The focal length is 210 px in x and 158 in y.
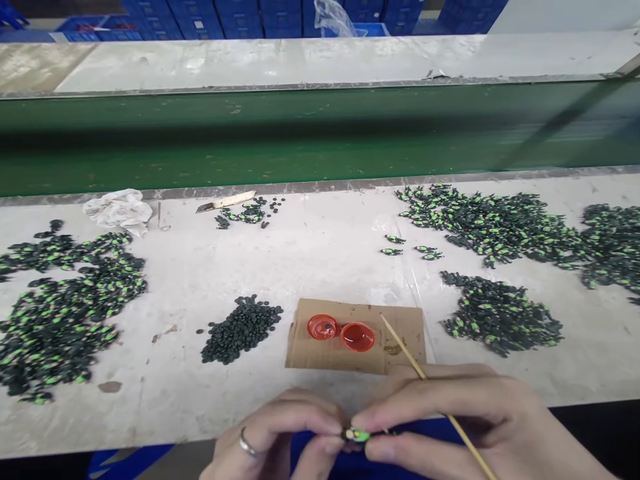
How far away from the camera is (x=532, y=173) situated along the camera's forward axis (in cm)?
41.7

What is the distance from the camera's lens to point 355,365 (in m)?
0.25

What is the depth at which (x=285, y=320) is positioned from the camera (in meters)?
0.27

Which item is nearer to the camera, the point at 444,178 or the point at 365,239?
the point at 365,239

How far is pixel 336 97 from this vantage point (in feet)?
1.70

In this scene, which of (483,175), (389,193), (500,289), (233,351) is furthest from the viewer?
(483,175)

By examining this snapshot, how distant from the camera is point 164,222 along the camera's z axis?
1.065 ft

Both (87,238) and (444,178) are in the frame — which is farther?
(444,178)

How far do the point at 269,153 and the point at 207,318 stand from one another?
40.1cm

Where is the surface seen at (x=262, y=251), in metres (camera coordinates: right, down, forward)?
(-0.089, 0.023, 0.312)

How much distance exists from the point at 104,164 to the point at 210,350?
0.50m

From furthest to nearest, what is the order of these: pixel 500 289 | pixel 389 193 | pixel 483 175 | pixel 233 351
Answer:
pixel 483 175 → pixel 389 193 → pixel 500 289 → pixel 233 351

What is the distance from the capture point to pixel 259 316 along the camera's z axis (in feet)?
0.86

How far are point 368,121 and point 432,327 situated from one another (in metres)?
0.55

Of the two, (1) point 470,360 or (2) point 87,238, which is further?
(2) point 87,238

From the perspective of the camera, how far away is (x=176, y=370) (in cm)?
23.7

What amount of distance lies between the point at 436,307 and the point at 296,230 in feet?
0.80

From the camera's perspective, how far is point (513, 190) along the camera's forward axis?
1.269ft

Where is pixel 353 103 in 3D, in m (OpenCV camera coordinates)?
(0.080, -0.438, 0.507)

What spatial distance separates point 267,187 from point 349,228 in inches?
7.01

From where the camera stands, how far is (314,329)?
23.6cm

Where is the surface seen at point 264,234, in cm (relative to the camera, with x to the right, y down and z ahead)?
(-8.9, -1.3, 32.4)

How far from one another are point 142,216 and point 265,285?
25.0cm
